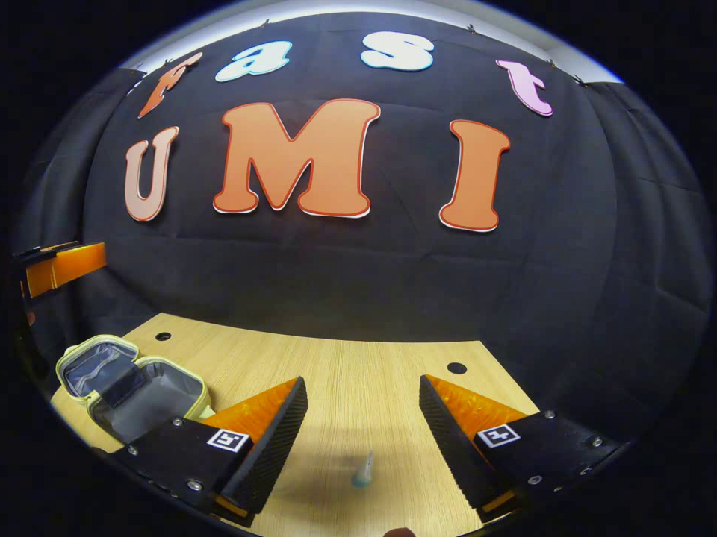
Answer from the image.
**Work out how far point 345,227 is from the camera's viewpoint. Report lengths in inches. Tell me briefly.**
Point 345,227 has a depth from the camera of 19.7 inches.

**Can you tell how far point 226,312 is from the camera? Report lengths in inches. Tell me briefly.**
Point 226,312 is at a depth of 23.2 inches.

**How far is point 226,312 located from point 420,142? Report lengths in inches. Tell me briefly.**
As the crow flies, point 226,312 to point 420,142 is 27.1 inches.

**Quick one: depth of point 199,291? Report lengths in inches. Tell me briefly.**
In this image, the depth of point 199,291 is roughly 22.3 inches.

**What's the depth of point 293,160 in this frame? Report lengths in inches. Tell me briefly.**
The distance between the lens and point 293,160 is 17.4 inches.

